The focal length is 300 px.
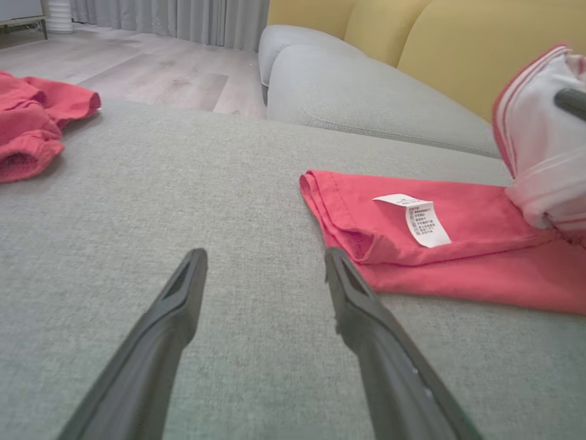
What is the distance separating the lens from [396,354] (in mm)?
68

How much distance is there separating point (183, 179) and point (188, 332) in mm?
171

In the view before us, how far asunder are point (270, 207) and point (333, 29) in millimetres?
2747

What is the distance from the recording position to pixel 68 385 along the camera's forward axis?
11.0cm

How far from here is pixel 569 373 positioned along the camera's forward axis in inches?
6.69

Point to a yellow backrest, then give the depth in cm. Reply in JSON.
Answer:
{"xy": [483, 42], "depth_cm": 98.5}

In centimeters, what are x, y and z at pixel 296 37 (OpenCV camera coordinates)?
(2.0, -99.9, 167.4)

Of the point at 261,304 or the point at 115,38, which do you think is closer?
the point at 261,304

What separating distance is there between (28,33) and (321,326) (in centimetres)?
332.7

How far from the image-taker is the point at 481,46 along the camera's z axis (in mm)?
990

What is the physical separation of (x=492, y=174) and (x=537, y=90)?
19.7cm

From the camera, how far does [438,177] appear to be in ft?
1.07

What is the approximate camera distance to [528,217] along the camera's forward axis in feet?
0.73

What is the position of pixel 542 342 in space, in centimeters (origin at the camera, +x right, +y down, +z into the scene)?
(14.8, 7.3, 18.2)

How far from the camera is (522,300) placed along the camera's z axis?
0.643 feet

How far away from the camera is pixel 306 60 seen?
1044 mm

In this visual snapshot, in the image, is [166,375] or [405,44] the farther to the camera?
[405,44]

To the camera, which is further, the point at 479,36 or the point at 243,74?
the point at 243,74
